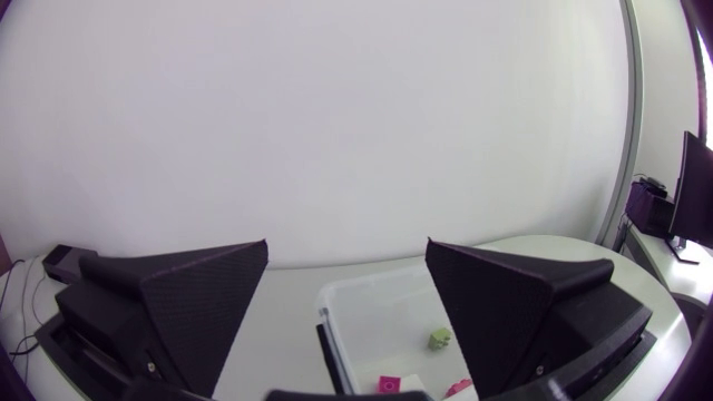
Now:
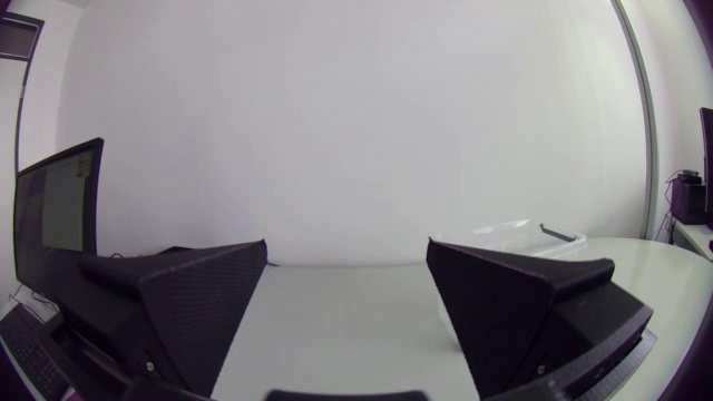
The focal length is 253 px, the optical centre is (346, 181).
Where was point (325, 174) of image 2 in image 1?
[188, 147]
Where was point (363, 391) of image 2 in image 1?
out of view
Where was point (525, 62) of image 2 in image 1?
[499, 10]
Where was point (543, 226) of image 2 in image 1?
hidden
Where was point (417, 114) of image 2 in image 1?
[326, 56]
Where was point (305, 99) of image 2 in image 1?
[165, 39]
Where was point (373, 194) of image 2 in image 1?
[254, 175]
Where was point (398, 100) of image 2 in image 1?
[298, 35]
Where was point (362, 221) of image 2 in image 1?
[242, 211]
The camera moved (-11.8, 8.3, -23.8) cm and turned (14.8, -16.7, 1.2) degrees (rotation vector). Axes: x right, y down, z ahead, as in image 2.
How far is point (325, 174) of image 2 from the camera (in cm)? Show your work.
Same point in image 1: (188, 147)
Lens distortion: too large to triangulate
Depth ≈ 75.0 cm
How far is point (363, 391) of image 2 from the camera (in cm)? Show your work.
Same point in image 1: out of view, so can't triangulate
Depth ≈ 27.3 cm
